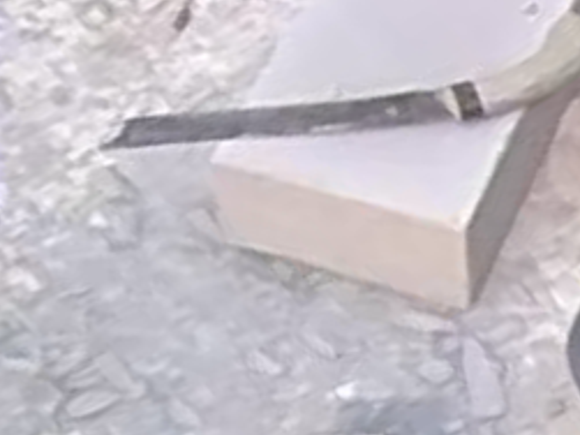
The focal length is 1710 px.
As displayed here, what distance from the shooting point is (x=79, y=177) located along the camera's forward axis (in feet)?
4.718

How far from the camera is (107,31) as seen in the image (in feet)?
5.143

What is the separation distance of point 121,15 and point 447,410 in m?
0.545

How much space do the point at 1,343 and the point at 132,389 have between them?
0.117m

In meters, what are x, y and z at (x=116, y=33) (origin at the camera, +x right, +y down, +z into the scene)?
(-0.155, -0.165, 1.562)

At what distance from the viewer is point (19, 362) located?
1318 millimetres

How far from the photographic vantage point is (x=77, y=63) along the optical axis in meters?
1.544

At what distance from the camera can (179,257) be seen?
4.488 feet

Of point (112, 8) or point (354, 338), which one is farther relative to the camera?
point (112, 8)

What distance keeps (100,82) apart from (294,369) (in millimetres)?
370

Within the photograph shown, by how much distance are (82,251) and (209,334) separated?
0.142 m

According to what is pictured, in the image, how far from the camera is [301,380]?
127.3cm

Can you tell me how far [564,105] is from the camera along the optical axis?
4.396 ft

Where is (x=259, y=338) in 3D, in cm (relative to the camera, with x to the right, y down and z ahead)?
(-2.2, 9.2, 130.3)

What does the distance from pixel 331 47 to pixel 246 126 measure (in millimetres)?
177

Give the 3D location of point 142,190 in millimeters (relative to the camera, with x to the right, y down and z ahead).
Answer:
(-119, -22, 1410)

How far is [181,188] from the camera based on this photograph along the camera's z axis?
1.404 metres

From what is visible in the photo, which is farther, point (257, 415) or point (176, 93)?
point (176, 93)

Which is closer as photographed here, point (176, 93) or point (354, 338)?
point (354, 338)

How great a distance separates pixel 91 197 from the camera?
141.9 centimetres

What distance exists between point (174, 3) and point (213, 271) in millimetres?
328
